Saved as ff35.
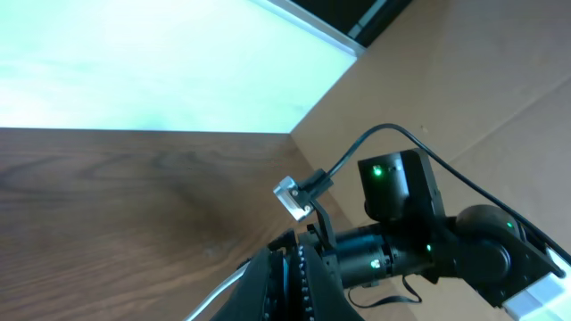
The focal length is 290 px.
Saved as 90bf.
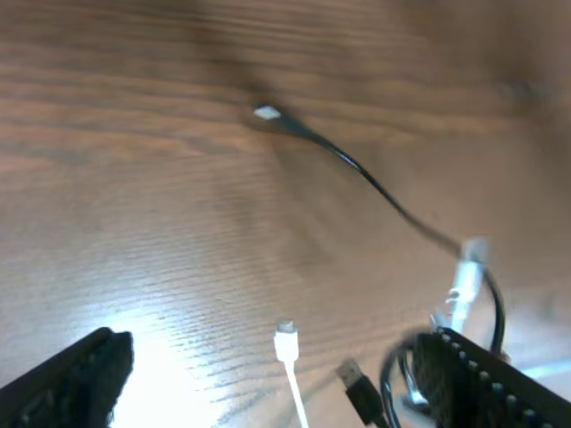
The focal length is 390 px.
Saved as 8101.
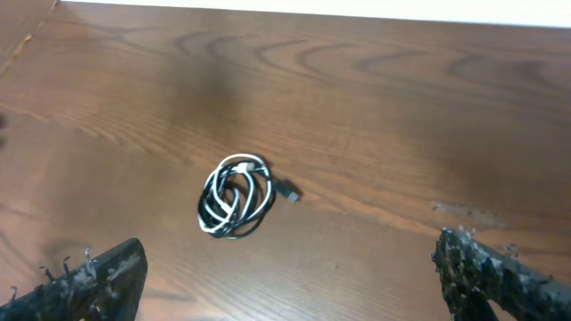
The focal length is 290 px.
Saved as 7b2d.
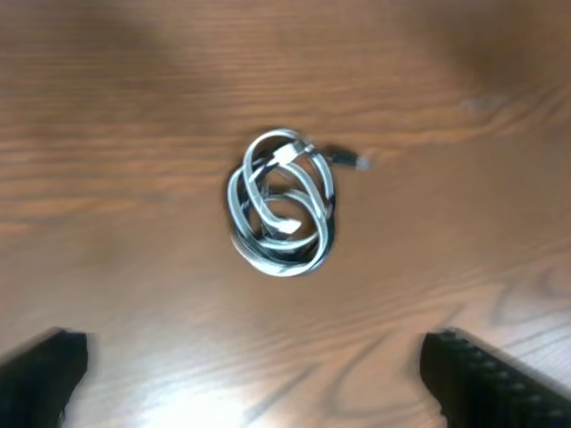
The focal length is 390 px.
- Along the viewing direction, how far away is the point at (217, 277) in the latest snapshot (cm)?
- 34.1cm
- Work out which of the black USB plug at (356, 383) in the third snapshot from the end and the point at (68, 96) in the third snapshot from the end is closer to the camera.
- the point at (68, 96) in the third snapshot from the end
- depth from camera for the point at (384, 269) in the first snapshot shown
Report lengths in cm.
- 27.8cm
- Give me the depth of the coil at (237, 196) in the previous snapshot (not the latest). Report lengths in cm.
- 42.4cm
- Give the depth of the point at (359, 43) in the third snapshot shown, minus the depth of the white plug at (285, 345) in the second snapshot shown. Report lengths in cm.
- 20.0cm
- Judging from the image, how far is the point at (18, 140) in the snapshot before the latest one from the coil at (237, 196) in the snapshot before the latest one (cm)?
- 58.0cm
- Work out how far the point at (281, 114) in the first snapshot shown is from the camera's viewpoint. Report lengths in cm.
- 93.4cm
